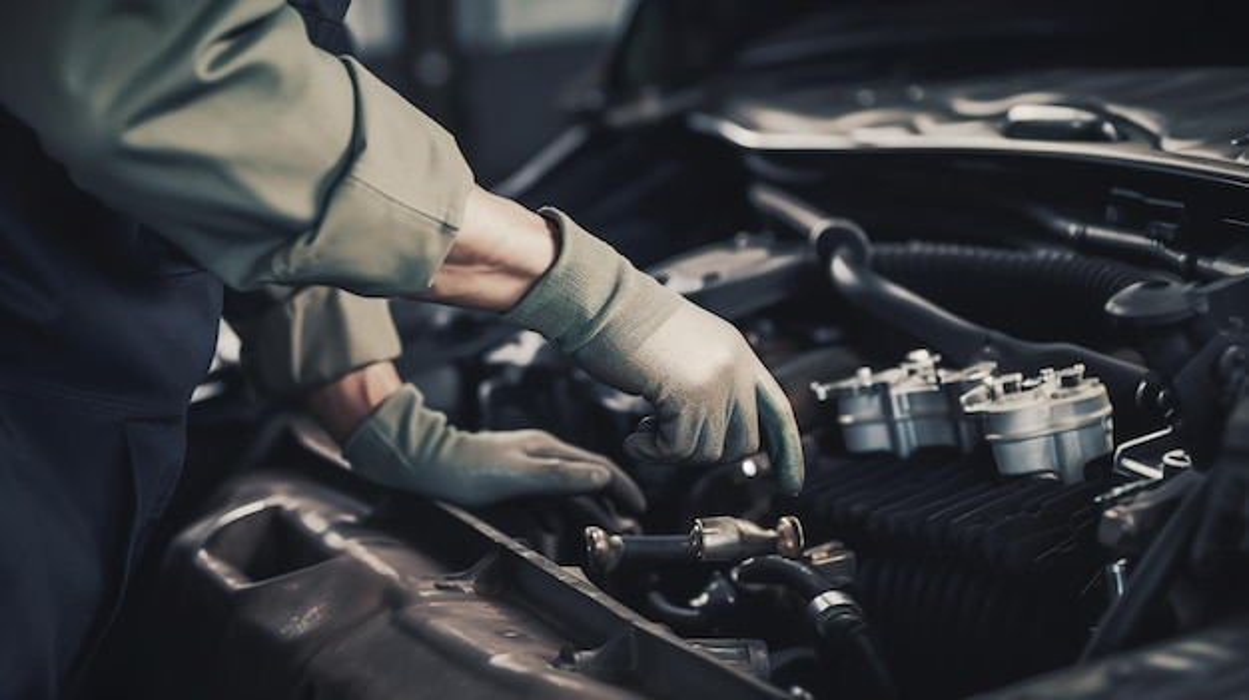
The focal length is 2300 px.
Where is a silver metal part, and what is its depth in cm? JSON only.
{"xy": [906, 405], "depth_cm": 166.6}
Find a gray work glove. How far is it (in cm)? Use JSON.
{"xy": [467, 457], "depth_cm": 175.4}
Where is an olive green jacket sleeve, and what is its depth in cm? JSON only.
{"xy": [310, 336], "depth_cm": 186.5}
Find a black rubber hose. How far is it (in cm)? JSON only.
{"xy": [926, 312], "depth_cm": 173.9}
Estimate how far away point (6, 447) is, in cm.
153.3
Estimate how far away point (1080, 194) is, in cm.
179.0
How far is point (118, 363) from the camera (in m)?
1.56
